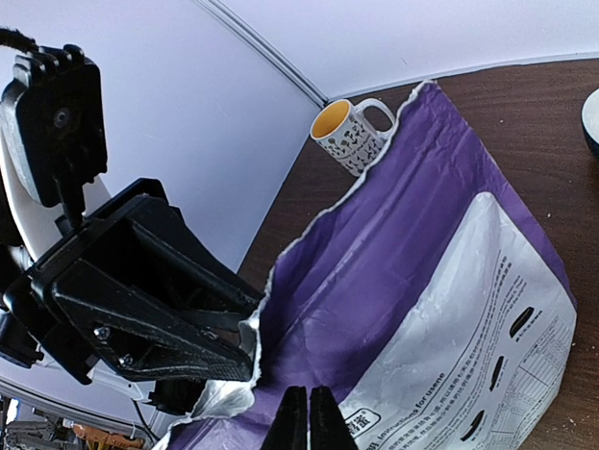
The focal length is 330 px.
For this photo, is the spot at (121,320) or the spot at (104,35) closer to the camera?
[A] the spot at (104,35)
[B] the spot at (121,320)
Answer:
B
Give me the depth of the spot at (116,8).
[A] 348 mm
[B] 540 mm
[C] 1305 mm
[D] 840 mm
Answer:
B
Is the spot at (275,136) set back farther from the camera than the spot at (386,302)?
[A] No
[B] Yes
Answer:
B
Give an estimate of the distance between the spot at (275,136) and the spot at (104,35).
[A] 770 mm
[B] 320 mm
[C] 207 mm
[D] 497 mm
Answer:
D
